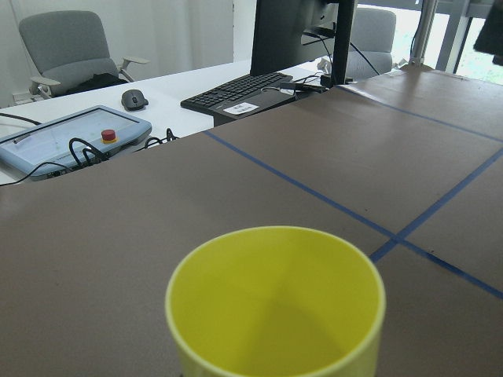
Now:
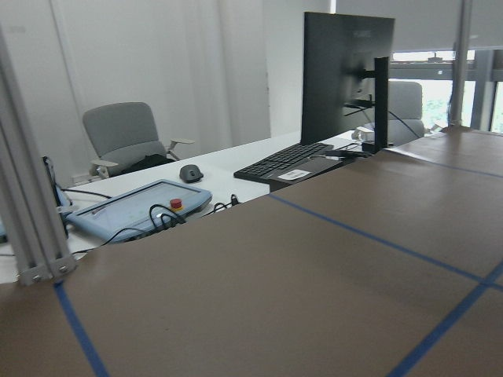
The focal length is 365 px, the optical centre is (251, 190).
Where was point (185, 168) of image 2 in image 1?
[128, 93]
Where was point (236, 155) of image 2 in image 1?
[188, 82]
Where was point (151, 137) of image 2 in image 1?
[101, 54]
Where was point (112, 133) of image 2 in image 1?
[55, 46]
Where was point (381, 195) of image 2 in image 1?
[322, 139]
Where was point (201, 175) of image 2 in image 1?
[146, 102]
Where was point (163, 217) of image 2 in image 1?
[87, 153]
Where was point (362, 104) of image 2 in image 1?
[324, 32]
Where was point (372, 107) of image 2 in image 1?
[333, 38]
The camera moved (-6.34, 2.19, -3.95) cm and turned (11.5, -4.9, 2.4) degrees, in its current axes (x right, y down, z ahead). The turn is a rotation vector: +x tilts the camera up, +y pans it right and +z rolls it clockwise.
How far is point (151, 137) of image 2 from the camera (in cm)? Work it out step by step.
Same point in image 1: (101, 54)
Lens distortion: small
Without the rotation = (101, 54) rotated by (-11.5, 4.9, -2.4) degrees = (139, 141)
Parallax in x = 139 - 151 = -12 px
Pixels from centre = 139 - 251 = -112 px
Depth = (focal length * move right - pixels from centre * move ahead) / parallax = (365 * (-6.34) - (-112) * (-3.95)) / (-12) = (-2314.1 - 442.4) / (-12) = -2756.5 / (-12) = 229.7 cm
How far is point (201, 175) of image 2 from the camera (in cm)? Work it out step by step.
Same point in image 1: (146, 102)
Lens distortion: small
Without the rotation = (146, 102) rotated by (-11.5, 4.9, -2.4) degrees = (179, 182)
Parallax in x = 179 - 201 = -22 px
Pixels from centre = 179 - 251 = -72 px
Depth = (focal length * move right - pixels from centre * move ahead) / parallax = (365 * (-6.34) - (-72) * (-3.95)) / (-22) = (-2314.1 - 284.4) / (-22) = -2598.5 / (-22) = 118.1 cm
